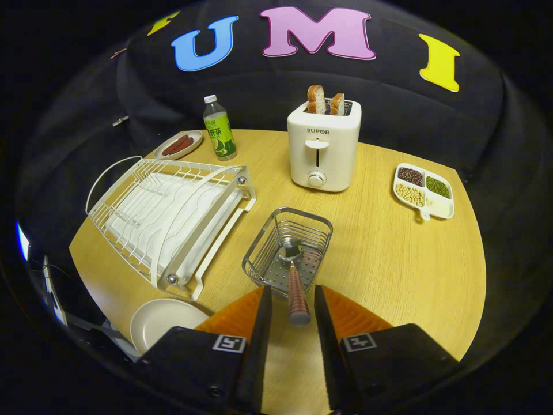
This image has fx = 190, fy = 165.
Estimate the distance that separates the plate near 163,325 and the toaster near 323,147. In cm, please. ~40.7 cm
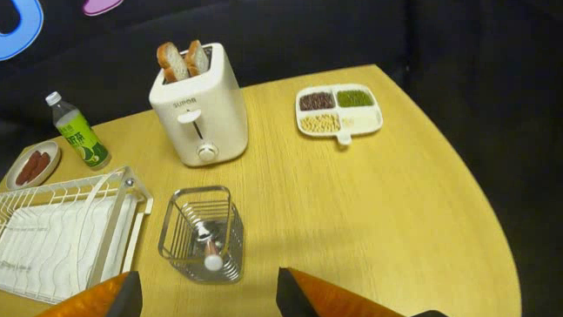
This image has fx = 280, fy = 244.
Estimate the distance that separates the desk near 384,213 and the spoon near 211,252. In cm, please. ~22.4 cm
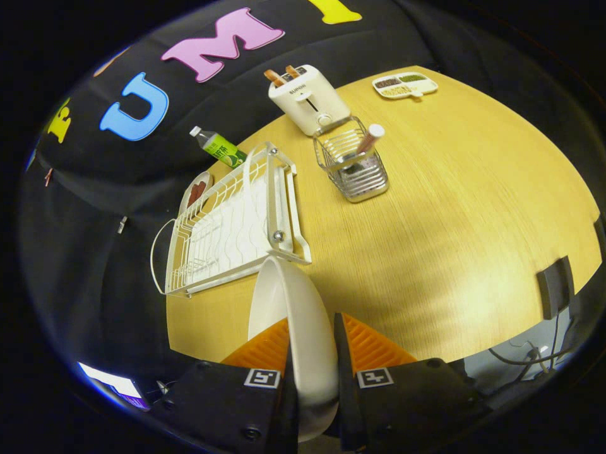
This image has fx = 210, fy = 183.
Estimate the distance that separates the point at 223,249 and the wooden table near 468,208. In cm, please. ~45.6 cm
